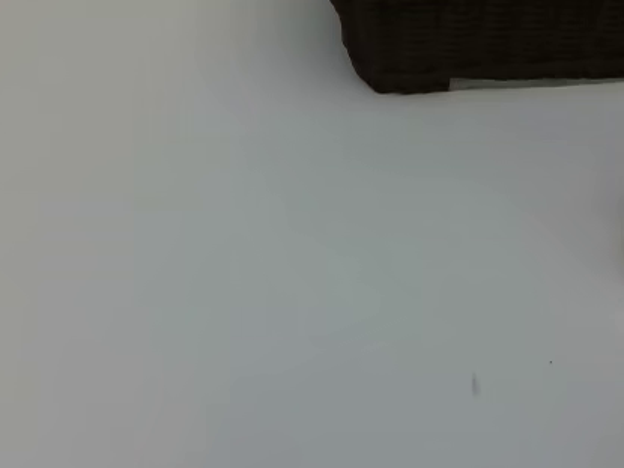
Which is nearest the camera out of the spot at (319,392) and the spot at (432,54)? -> The spot at (319,392).
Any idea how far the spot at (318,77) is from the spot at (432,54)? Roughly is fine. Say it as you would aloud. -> Three inches.
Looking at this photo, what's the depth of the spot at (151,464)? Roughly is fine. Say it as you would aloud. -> Sixteen inches.
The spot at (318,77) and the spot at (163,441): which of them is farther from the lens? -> The spot at (318,77).
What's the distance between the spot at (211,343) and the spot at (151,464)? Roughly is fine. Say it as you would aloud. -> Three inches.
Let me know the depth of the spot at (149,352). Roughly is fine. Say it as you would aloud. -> Eighteen inches.
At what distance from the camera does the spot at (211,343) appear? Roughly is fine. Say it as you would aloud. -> Eighteen inches.
